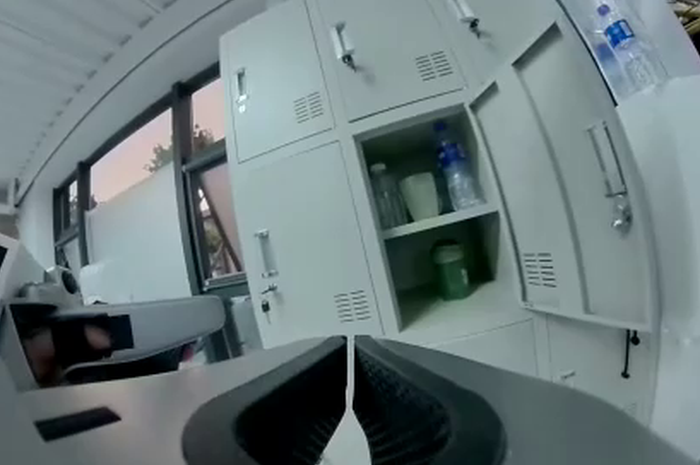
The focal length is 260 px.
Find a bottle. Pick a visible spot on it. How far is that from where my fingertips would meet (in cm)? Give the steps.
Where the fingertips would meet: at (334, 334), depth ≈ 10.7 cm
Bottle: at (387, 199), depth ≈ 64.7 cm
Forward = object depth - fingertip depth = 64.7 - 10.7 = 54.0 cm
Right of the fingertips ≈ 10.1 cm
Down from the fingertips ≈ -8.7 cm
Distance = √(forward² + right² + down²) = √(54.0² + 10.1² + (-8.7)²) = 55.6 cm
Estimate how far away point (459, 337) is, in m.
0.45
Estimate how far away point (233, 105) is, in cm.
62.0
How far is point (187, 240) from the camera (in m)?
1.44
